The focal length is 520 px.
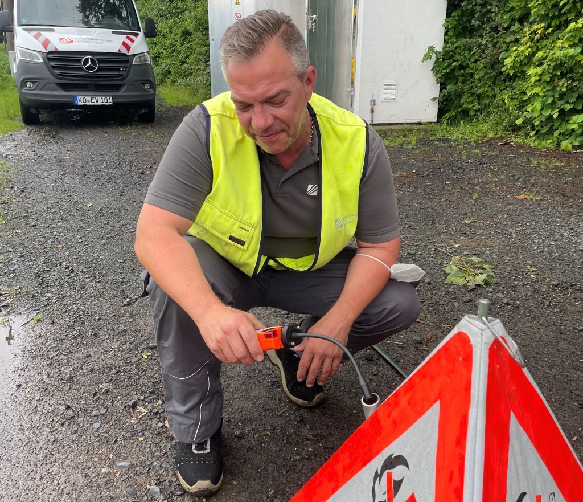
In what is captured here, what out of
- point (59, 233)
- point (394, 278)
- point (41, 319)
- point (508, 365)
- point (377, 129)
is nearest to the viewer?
point (508, 365)

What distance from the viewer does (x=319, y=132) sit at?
2018 millimetres

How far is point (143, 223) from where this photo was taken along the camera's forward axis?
1.80m

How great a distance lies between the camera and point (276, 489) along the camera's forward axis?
194 centimetres

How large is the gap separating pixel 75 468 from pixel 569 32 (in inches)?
261

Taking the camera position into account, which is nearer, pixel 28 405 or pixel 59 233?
pixel 28 405

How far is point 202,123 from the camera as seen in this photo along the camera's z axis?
1.88m

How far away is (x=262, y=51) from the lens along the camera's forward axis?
1.70 meters

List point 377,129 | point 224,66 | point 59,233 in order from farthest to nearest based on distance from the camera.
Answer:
point 377,129, point 59,233, point 224,66

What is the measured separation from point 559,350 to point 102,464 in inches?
89.5

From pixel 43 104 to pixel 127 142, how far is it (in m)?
1.77

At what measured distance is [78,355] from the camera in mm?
2711

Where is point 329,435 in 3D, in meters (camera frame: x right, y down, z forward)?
(0.16, 0.79, 2.21)

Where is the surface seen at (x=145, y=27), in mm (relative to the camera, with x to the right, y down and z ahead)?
(-2479, -3789, 8789)

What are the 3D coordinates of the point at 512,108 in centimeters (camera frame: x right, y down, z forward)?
(300, -194, 705)

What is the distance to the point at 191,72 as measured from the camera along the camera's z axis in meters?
14.0

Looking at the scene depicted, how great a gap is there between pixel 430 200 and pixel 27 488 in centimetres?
405

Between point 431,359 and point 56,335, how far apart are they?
2372mm

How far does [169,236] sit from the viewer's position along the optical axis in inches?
69.9

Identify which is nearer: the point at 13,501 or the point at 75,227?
the point at 13,501

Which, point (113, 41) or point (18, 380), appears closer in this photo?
point (18, 380)

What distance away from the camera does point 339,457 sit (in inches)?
53.8

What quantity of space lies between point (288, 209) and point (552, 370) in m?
1.60
